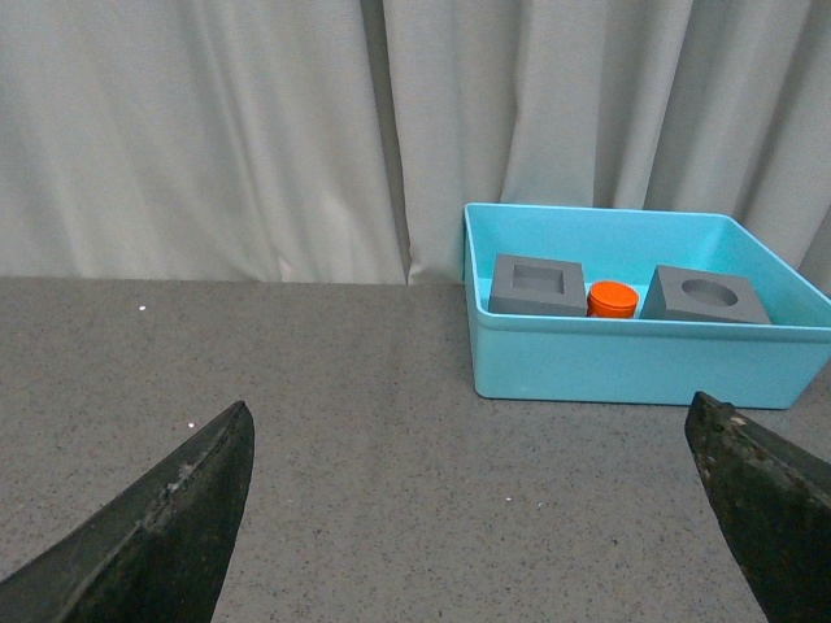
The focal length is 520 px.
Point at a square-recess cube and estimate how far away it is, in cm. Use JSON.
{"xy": [533, 286], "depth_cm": 51.4}
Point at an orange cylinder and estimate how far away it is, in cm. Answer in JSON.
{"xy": [613, 299], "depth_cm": 50.1}
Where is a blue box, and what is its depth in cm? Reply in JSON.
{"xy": [533, 357], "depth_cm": 45.4}
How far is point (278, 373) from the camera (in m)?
0.516
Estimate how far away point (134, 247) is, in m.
0.630
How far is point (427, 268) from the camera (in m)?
0.636
